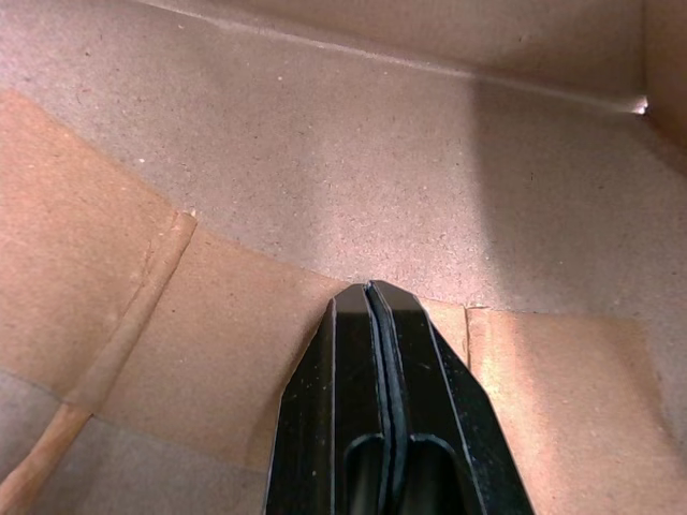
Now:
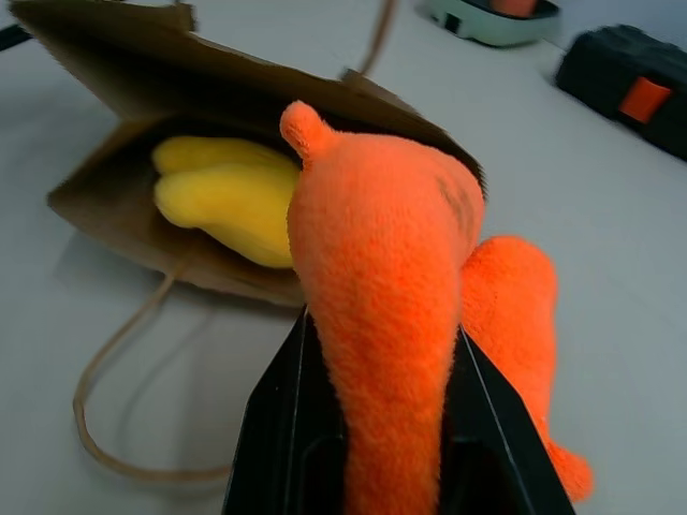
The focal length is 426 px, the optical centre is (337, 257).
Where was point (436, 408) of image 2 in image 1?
moved
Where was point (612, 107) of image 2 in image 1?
out of view
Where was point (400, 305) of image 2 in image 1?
moved
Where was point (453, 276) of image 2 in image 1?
moved
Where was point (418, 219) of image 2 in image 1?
moved
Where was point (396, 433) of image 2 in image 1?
moved
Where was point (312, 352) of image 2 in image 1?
on the gripper
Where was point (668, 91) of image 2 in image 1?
out of view
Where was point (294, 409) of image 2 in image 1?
on the gripper
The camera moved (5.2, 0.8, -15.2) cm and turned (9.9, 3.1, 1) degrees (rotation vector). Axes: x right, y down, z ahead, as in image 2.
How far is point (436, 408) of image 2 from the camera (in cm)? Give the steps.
Match in image 1: it moved, so can't triangulate
Depth by eye: about 5.7 cm
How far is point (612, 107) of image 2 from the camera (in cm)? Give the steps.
Match in image 1: out of view, so can't triangulate
Depth by eye: about 49.8 cm
